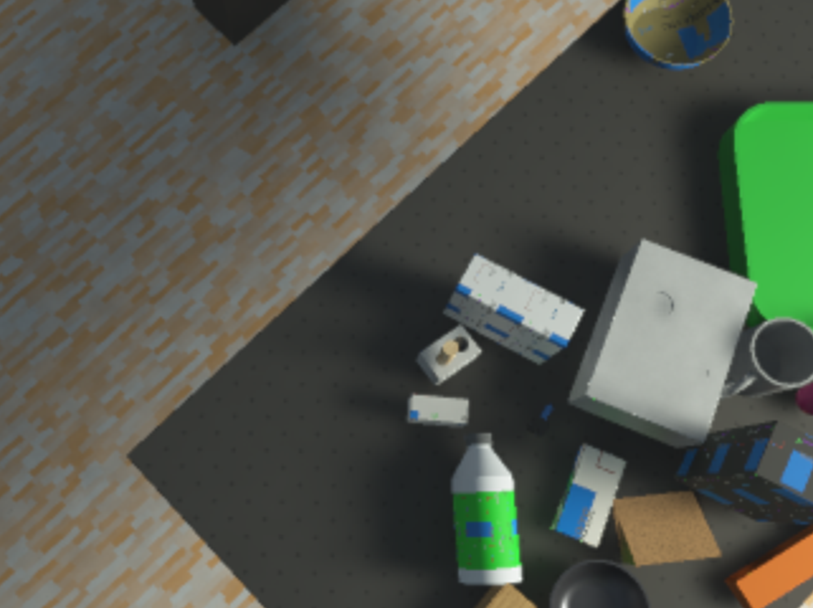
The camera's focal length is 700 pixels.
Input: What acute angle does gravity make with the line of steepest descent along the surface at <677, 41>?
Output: Approx. 90 degrees
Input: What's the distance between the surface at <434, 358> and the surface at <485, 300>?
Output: Approx. 0.094 m
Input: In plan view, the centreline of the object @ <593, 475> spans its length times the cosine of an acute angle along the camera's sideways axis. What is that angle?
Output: Approx. 68 degrees
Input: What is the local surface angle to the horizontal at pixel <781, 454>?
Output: Approx. 1 degree
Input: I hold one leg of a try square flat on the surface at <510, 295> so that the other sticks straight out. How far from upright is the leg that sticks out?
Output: Approx. 0 degrees
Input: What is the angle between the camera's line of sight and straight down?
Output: Approx. 17 degrees
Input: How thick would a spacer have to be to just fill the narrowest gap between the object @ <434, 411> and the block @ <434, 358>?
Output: Approx. 0.019 m
